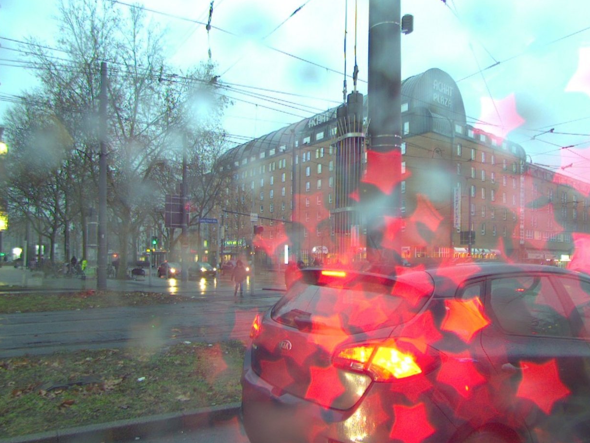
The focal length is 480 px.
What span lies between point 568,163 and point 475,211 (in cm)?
6961

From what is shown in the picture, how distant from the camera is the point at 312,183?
6.34 m

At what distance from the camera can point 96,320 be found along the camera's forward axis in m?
11.3

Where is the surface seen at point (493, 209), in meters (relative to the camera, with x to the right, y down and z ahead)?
(32.74, -1.72, 81.55)

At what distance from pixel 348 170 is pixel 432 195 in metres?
65.4

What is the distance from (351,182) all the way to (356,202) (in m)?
0.26

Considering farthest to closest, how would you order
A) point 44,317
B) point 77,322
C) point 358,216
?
point 44,317 > point 77,322 > point 358,216

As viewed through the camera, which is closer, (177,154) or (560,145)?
(560,145)

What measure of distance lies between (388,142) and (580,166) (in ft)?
23.2

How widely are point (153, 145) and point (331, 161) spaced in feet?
98.8

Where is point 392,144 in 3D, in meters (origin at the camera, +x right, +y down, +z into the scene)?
(1.26, -0.96, 6.36)

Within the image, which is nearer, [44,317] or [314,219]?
[314,219]

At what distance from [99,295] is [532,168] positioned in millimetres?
14778

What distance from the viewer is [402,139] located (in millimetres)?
6381

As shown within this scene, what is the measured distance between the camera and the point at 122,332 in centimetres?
959

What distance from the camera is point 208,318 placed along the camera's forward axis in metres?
12.1

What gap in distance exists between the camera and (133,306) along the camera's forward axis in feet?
47.6

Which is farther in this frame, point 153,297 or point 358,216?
point 153,297

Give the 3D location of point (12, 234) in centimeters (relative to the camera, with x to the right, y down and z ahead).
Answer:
(-4252, 182, 6895)

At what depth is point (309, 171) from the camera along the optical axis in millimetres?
6350

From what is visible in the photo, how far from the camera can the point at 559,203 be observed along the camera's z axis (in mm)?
11334

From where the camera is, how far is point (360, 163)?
628 cm

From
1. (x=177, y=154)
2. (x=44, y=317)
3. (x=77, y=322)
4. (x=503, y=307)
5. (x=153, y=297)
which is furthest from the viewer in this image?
(x=177, y=154)
